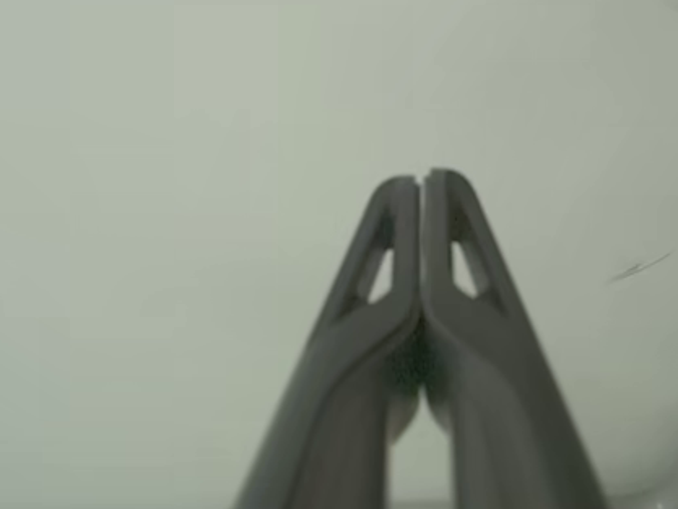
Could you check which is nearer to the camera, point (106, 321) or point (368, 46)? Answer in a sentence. Weighing point (106, 321) against point (368, 46) for camera distance, the nearer is point (368, 46).
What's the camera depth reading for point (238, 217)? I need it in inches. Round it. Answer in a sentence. Looking through the camera, point (238, 217) is about 27 inches away.
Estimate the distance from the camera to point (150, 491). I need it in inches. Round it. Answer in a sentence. Point (150, 491) sits 36 inches from the camera.
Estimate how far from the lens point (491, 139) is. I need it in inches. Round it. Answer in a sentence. Judging by eye, point (491, 139) is 25 inches from the camera.
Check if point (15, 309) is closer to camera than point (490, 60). nope
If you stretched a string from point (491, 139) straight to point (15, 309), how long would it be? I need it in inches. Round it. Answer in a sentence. Point (491, 139) and point (15, 309) sit about 17 inches from each other.
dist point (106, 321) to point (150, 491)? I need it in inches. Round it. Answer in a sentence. As the crow flies, point (106, 321) to point (150, 491) is 10 inches.
